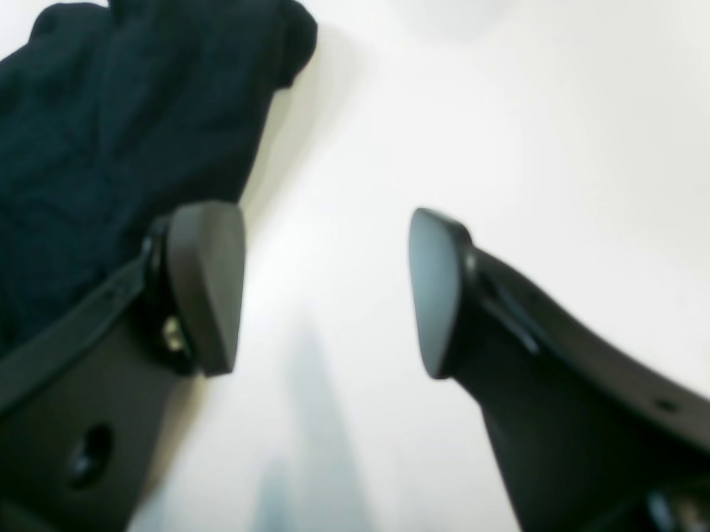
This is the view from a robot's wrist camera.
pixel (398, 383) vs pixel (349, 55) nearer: pixel (398, 383)
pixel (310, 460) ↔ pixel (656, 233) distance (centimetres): 18
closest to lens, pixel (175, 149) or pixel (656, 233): pixel (656, 233)
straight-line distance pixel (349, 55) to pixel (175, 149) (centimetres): 12
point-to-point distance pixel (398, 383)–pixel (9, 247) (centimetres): 28
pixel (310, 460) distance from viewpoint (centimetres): 18
